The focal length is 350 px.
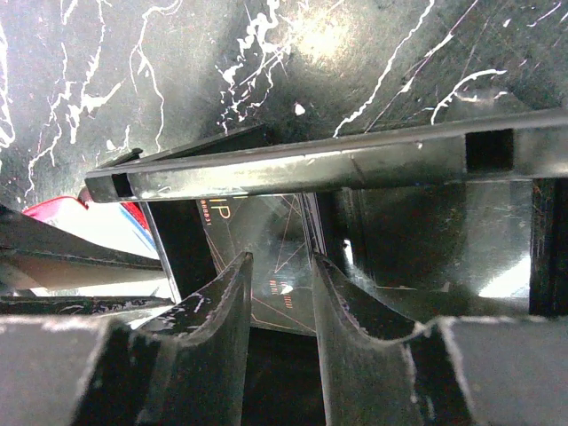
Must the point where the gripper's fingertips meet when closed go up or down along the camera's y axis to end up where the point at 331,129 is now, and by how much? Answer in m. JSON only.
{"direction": "up", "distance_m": 0.056}

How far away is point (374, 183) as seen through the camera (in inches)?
2.71

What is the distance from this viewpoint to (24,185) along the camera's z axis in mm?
266

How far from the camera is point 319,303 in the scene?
117mm

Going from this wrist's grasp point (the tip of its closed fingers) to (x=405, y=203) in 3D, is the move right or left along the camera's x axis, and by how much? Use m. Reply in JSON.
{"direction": "right", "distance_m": 0.047}

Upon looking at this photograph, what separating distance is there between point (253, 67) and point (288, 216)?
0.067 metres

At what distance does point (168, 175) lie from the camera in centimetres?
8.8

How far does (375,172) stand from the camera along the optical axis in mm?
68

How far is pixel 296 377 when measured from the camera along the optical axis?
0.152 metres

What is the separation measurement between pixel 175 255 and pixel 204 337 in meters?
0.103

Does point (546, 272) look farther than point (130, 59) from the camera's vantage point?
No

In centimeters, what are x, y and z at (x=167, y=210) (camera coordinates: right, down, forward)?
(-5.3, -0.3, 15.3)

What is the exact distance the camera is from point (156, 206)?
0.149 m

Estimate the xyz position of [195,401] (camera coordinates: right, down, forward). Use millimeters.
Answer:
(-16, 32, 61)

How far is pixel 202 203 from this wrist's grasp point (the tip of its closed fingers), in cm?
4.9

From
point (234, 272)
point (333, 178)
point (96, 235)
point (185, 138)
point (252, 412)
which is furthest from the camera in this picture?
point (96, 235)

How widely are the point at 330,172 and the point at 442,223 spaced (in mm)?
78

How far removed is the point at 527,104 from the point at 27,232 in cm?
19.1

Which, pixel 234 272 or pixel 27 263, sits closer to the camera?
pixel 234 272

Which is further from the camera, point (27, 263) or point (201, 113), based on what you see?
point (201, 113)

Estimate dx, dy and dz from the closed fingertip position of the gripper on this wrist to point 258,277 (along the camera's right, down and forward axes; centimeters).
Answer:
(-1.2, 1.0, 2.0)

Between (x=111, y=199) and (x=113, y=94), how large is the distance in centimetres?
11.8

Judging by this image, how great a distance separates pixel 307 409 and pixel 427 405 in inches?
4.46

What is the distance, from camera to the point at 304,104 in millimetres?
147

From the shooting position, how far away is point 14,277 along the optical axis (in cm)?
15.3

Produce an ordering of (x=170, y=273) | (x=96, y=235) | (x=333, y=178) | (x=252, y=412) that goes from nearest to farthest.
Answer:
1. (x=333, y=178)
2. (x=252, y=412)
3. (x=170, y=273)
4. (x=96, y=235)

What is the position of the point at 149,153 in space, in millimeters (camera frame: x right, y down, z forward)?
(-78, -36, 197)
